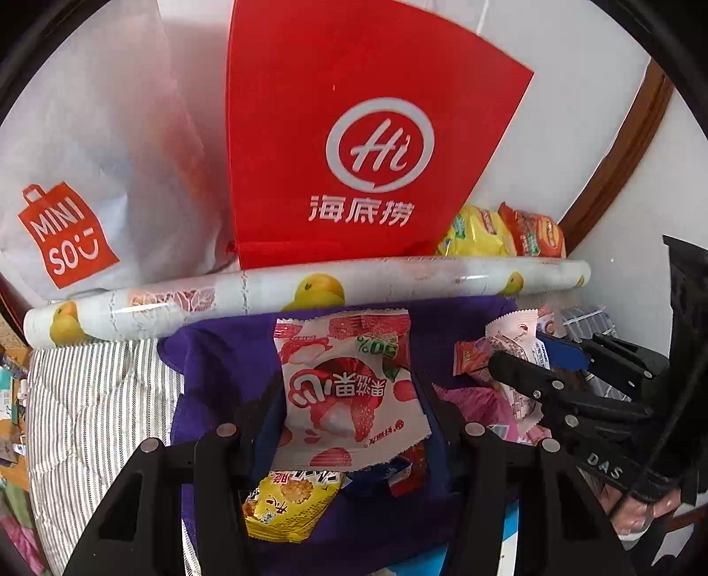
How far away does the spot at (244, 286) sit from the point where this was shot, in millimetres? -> 198 millimetres
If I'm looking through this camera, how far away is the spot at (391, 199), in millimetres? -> 223 millimetres
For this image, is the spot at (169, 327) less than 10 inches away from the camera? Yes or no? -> yes
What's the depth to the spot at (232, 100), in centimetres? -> 11.9 centimetres
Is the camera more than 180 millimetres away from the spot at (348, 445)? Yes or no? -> no
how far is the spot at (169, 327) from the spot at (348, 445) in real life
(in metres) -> 0.176 metres
